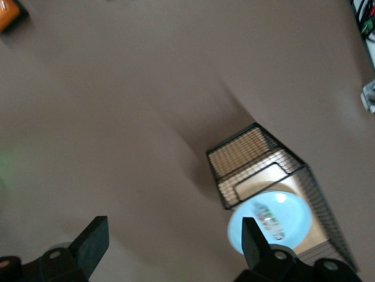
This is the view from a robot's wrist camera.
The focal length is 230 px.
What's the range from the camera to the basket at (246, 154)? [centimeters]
51.0 cm or so.

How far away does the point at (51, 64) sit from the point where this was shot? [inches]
It's about 20.6 in away.

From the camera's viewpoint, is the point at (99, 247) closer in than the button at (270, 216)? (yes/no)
yes

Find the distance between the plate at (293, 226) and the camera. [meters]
About 0.530 m.

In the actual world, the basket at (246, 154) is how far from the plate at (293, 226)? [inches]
I get 8.1 in.

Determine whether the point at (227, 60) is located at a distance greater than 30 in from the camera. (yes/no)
no

